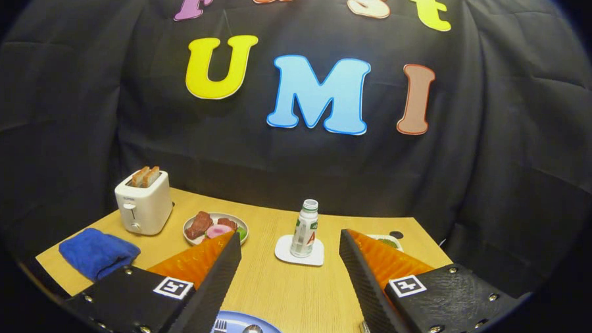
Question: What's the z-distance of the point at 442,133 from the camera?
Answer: Somewhere near 70.1 cm.

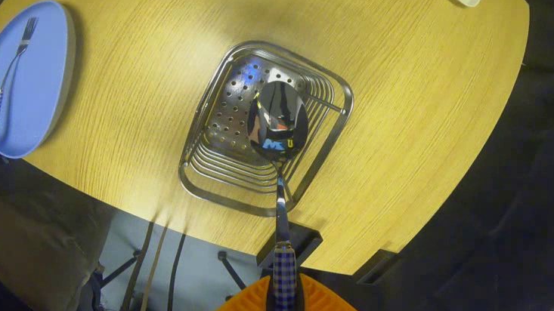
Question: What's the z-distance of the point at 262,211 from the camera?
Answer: Somewhere near 27.7 cm.

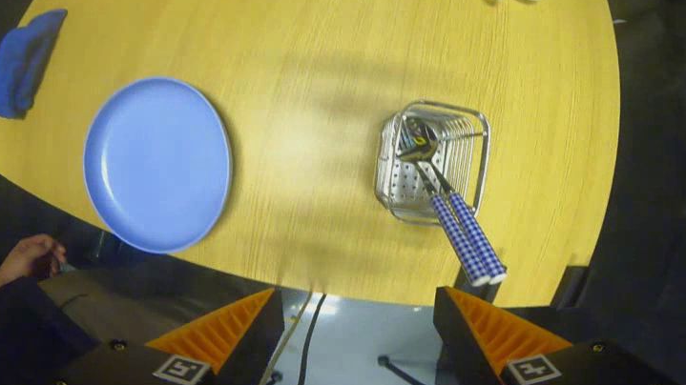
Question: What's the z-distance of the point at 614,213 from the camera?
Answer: Somewhere near 39.4 cm.

